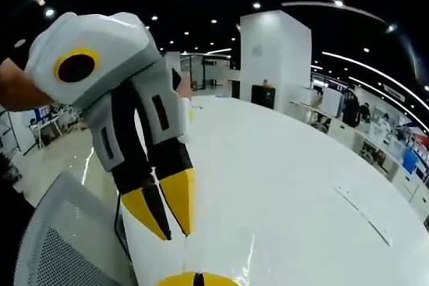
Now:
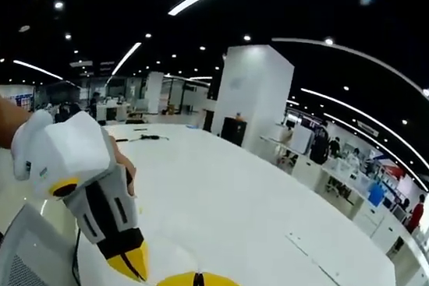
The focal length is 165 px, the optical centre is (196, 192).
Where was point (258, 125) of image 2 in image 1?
[287, 91]
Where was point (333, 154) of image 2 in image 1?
[364, 119]
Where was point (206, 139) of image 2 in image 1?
[236, 105]
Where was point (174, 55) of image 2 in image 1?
[186, 33]
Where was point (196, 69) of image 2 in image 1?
[212, 43]
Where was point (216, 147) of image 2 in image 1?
[250, 111]
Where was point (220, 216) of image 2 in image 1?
[270, 170]
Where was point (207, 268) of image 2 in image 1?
[266, 220]
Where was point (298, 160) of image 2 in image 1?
[331, 124]
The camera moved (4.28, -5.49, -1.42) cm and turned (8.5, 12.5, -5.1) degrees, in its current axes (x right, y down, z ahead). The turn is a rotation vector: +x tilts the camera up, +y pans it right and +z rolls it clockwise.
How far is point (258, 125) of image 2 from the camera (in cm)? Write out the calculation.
Same point in image 1: (287, 91)
Lens distortion: too large to triangulate
Depth ≈ 250.7 cm
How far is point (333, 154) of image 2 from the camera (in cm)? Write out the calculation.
Same point in image 1: (364, 119)
Lens distortion: too large to triangulate
Depth ≈ 372.7 cm
